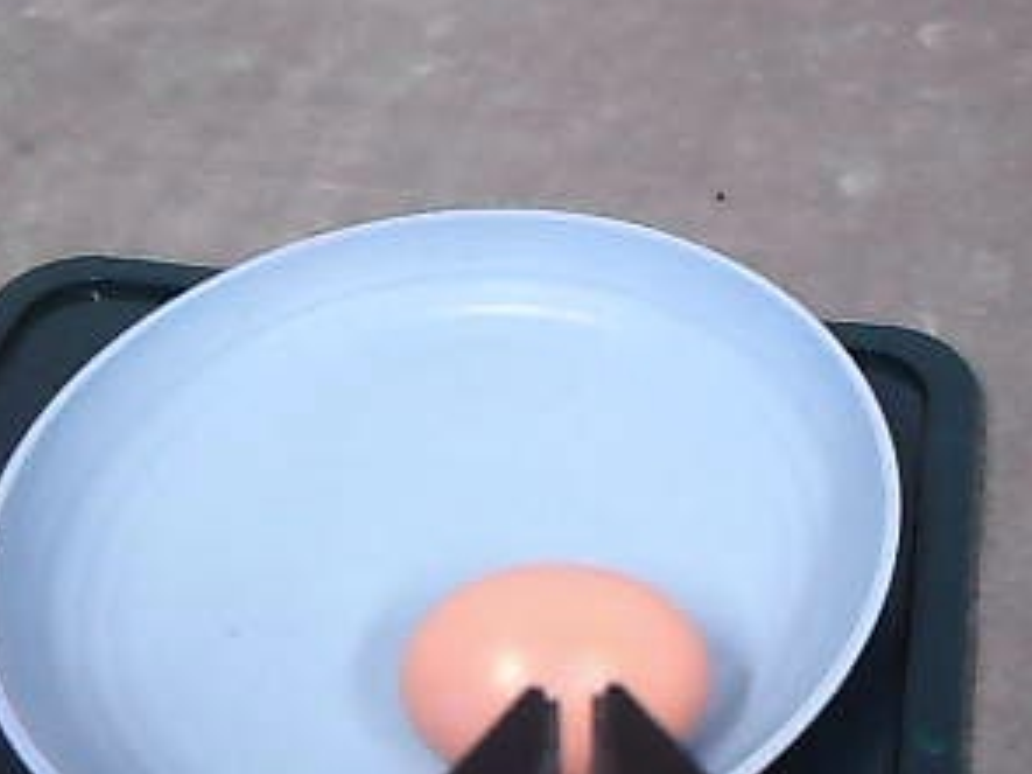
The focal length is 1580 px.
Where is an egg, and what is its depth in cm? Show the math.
Location: (564, 628)
Opposite edges: (404, 675), (708, 675)
Apparent span = 708 - 404 = 304 px
Physical span ≈ 5.8 cm
Distance from the camera = focal length * physical span / apparent span = 1580 * 5.8 / 304 = 30.1 cm
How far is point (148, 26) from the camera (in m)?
0.56
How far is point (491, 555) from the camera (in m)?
0.36
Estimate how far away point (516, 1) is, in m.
0.56
